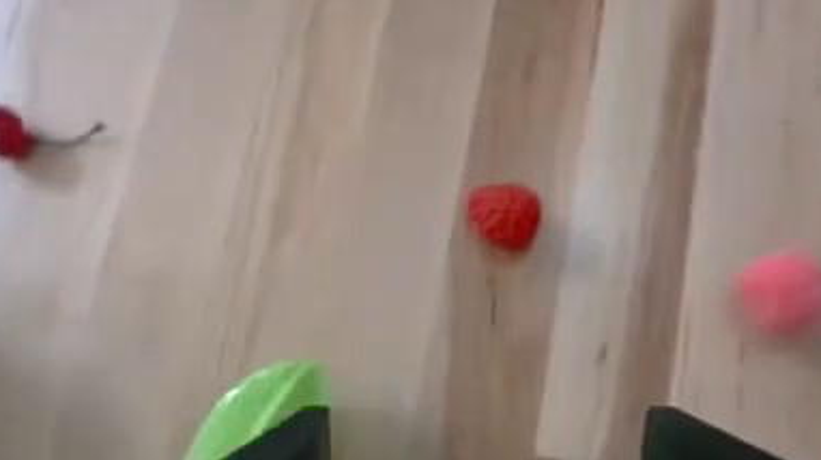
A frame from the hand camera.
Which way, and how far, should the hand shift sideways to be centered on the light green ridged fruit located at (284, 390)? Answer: 0.060 m to the left
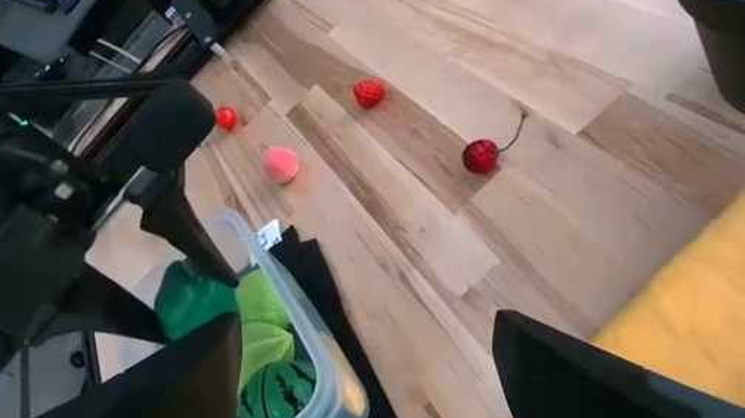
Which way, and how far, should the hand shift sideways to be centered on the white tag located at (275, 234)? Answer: 0.058 m to the left
